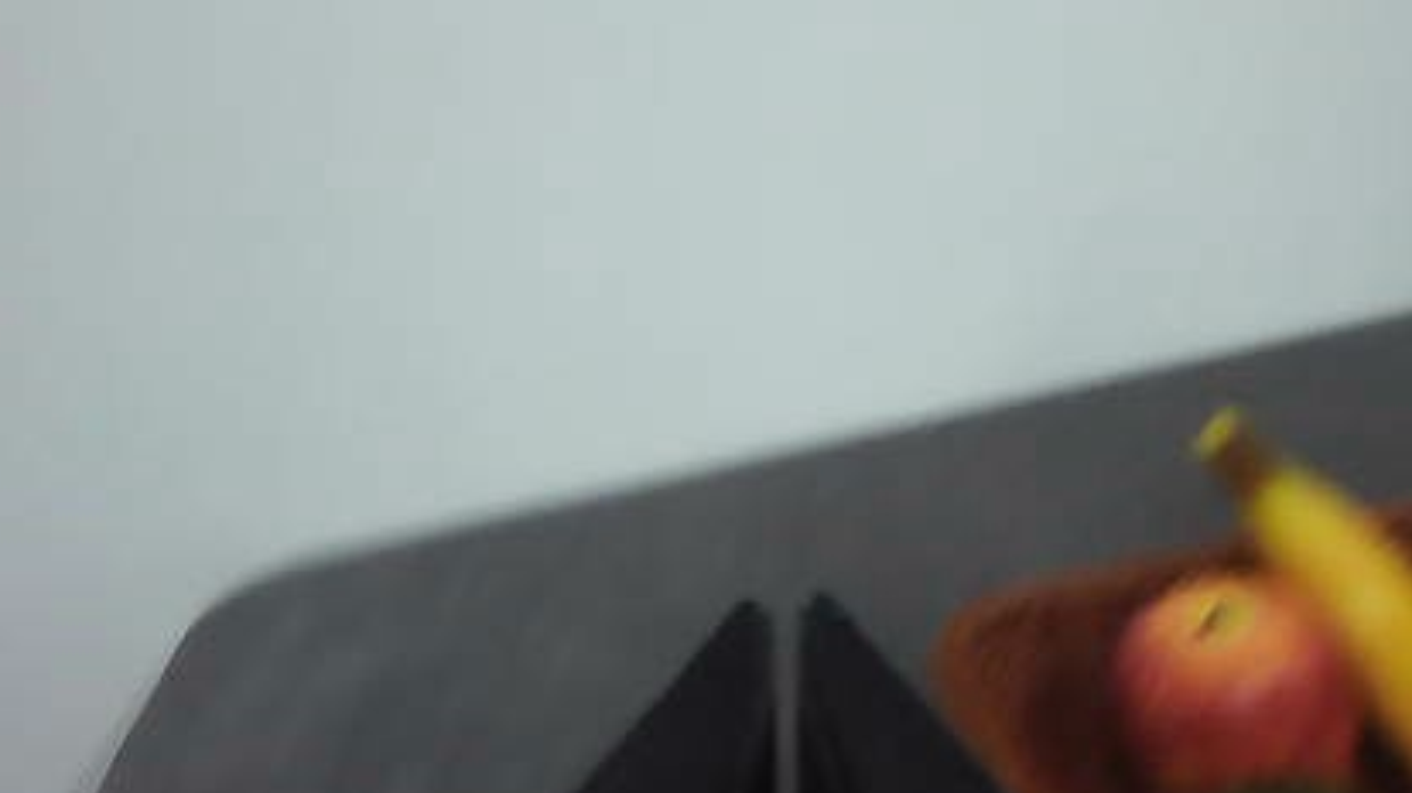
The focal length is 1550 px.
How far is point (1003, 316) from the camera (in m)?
0.78
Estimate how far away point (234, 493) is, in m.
0.76
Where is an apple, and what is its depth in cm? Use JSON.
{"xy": [1232, 692], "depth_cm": 42.2}
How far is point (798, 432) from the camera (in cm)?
78.8
